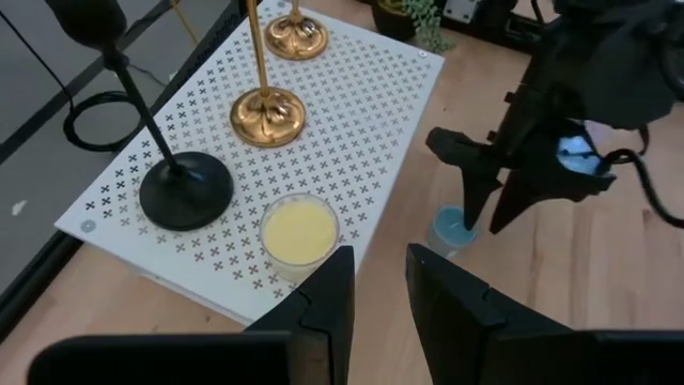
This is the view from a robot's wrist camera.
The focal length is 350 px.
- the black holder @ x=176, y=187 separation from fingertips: 19 centimetres
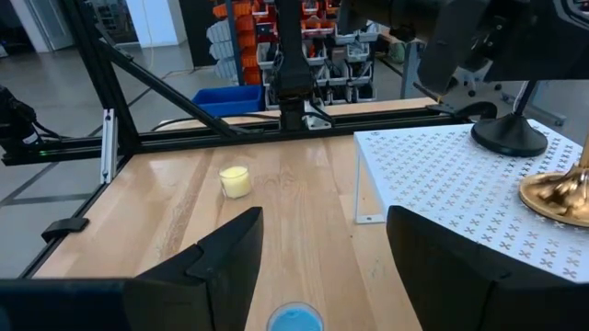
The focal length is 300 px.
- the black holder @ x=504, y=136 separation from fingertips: 27 centimetres
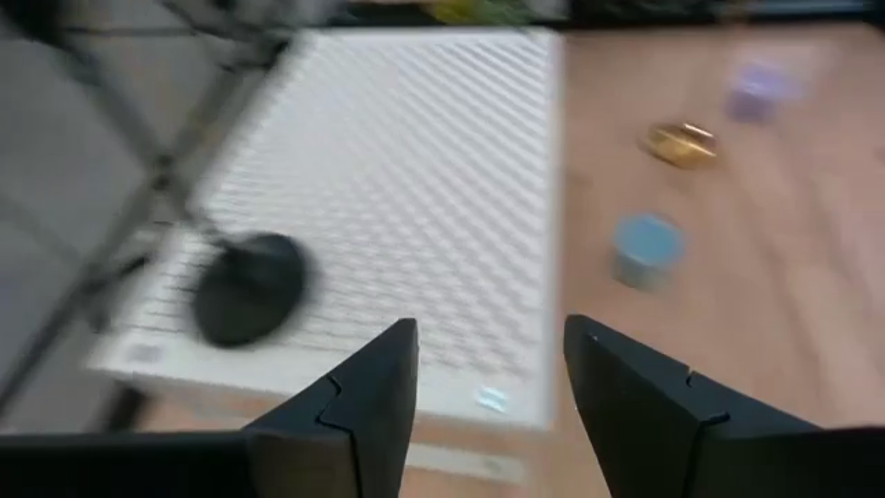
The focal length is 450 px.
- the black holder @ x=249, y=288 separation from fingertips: 15 centimetres
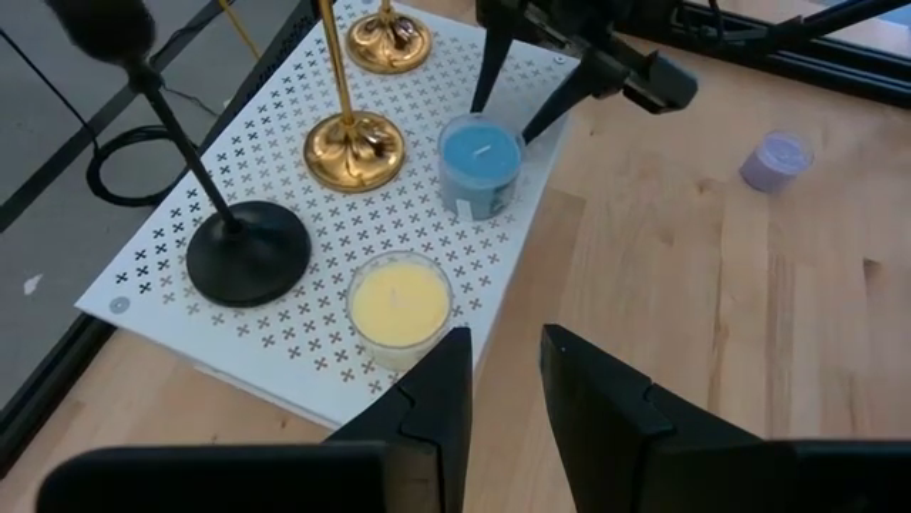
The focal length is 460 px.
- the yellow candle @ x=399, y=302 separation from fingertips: 12 centimetres
